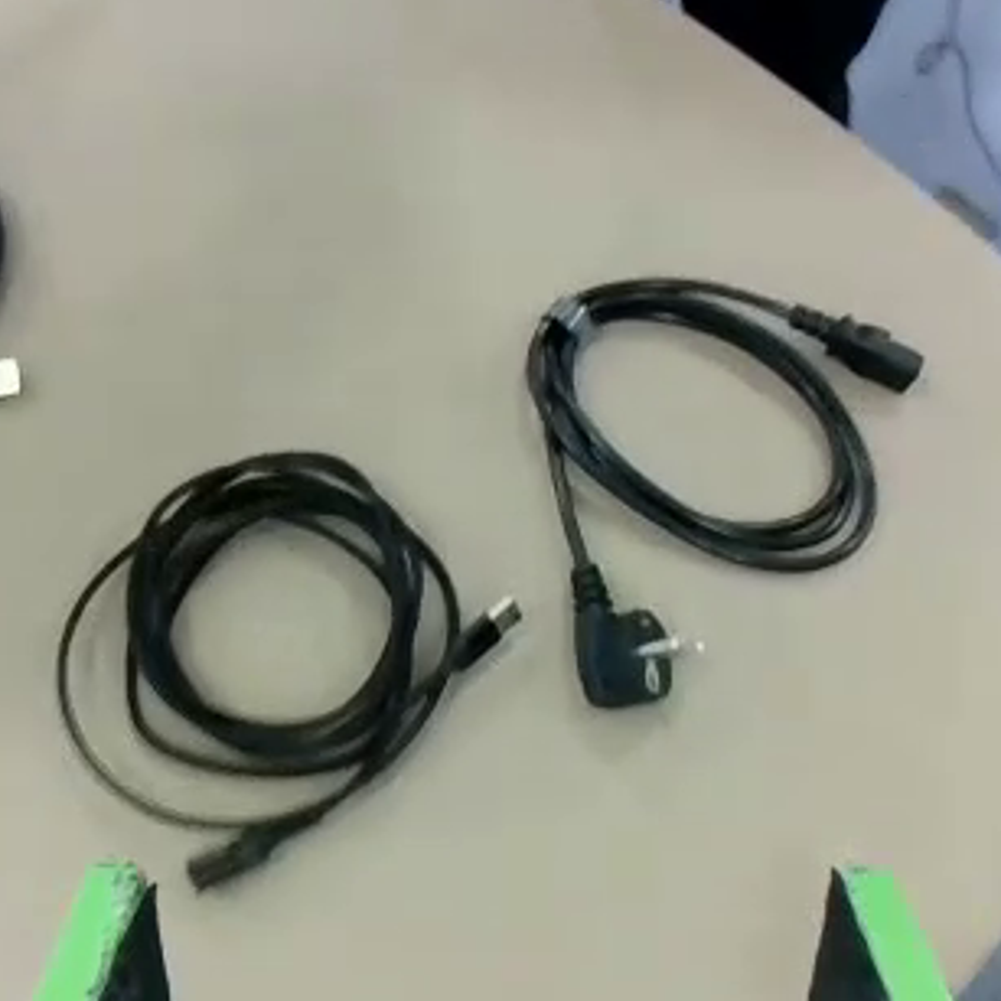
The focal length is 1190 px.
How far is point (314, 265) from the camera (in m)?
0.53
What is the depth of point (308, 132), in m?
0.56
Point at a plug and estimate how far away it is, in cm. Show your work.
Position in the image: (627, 653)
Edges: (574, 621), (667, 693)
Apparent size = √((667 − 574)² + (693 − 621)²) = 118 px
Actual size ≈ 4.6 cm
Depth = focal length × actual size / apparent size = 1190 × 4.6 / 118 = 46.4 cm
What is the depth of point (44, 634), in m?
0.48
